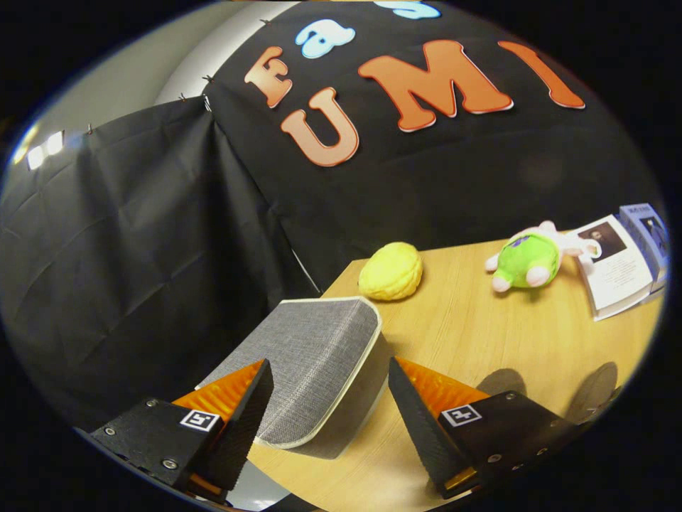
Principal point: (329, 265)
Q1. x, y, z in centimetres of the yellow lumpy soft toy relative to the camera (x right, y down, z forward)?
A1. [14.2, 1.6, 51.9]

